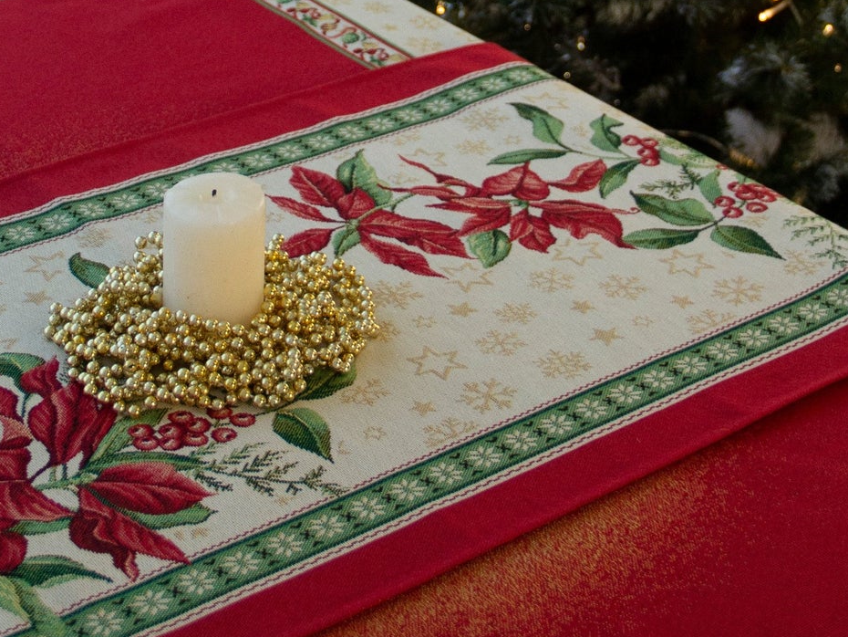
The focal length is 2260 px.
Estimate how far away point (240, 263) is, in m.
1.258
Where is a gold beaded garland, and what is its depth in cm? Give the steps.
Location: (212, 349)
Endpoints: (56, 343), (375, 322)
Span in pixels = sqrt((375 - 56)^2 + (343 - 322)^2) = 320 px
Real span ≈ 17.8 cm
Distance = focal length * real span / span in pixels = 2260 * 17.8 / 320 = 125.7 cm
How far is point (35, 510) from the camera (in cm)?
116.6
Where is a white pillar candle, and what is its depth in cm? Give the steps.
Location: (215, 246)
Endpoints: (213, 172), (215, 318)
Span in pixels = sqrt((215 - 213)^2 + (318 - 172)^2) = 146 px
Real span ≈ 8.1 cm
Distance = focal length * real span / span in pixels = 2260 * 8.1 / 146 = 125.4 cm
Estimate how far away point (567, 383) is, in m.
1.270
